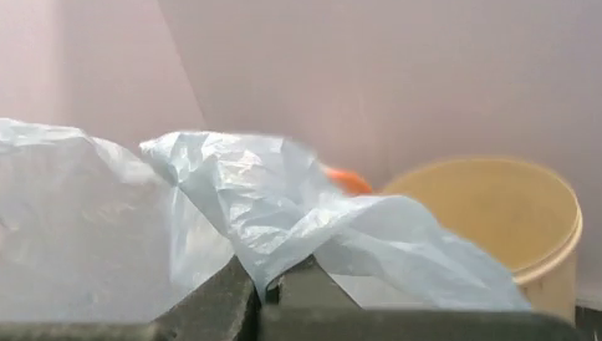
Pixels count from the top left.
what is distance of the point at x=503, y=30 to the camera 65.4 cm
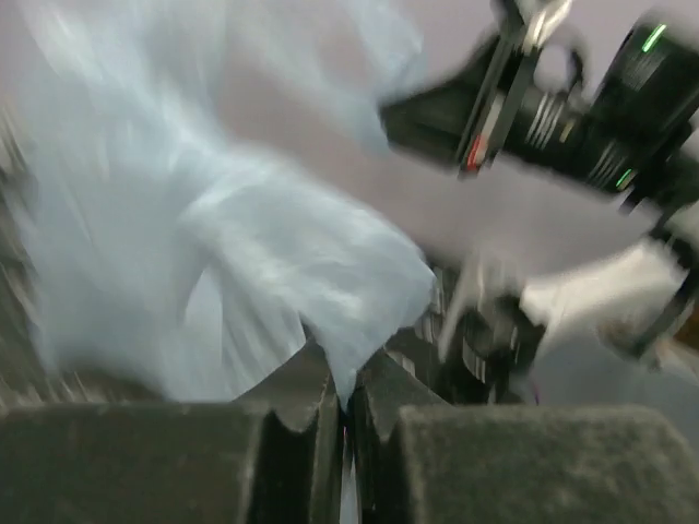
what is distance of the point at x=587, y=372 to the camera 65.2 cm
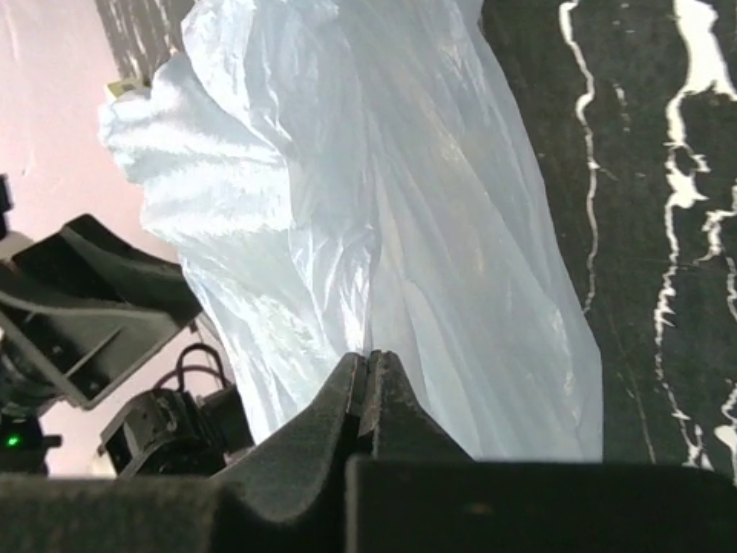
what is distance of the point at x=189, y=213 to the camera 25.1 cm
